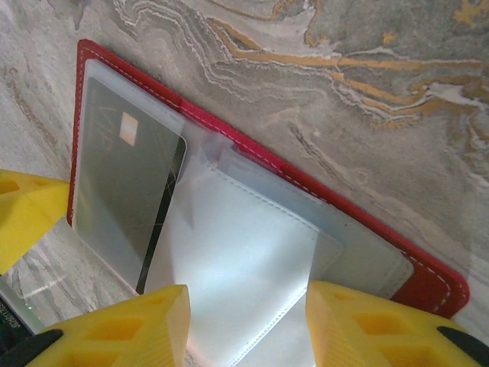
[request] Do we move right or left to line up with the red card holder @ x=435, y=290?
[reply] Going by the photo, right.
[request] Quick one: in the hand's frame, is the red card holder up or down from the tool line, and how far?
[reply] Roughly 15 millimetres up.
